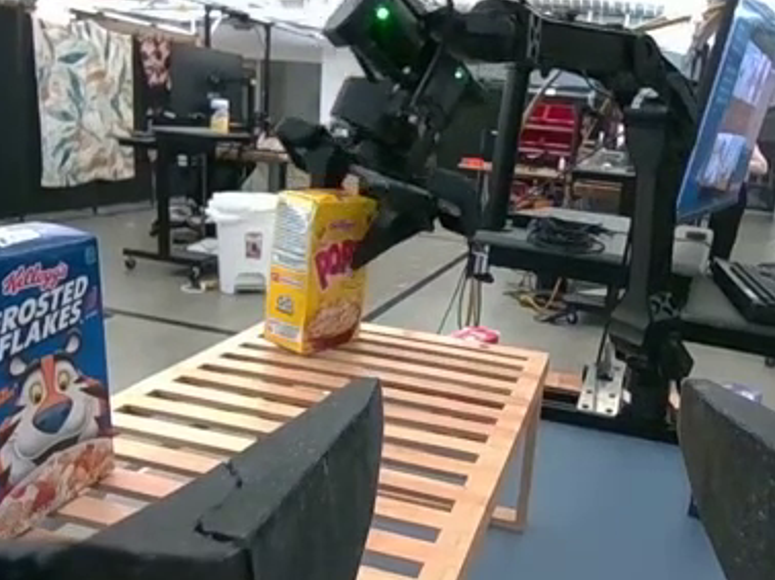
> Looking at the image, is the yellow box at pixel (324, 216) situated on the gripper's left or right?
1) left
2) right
1
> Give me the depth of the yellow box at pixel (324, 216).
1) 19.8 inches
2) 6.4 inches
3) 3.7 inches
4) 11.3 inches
1
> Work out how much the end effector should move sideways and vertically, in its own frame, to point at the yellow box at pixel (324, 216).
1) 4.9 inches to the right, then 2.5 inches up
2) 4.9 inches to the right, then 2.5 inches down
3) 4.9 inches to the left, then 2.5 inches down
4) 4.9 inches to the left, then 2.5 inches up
3
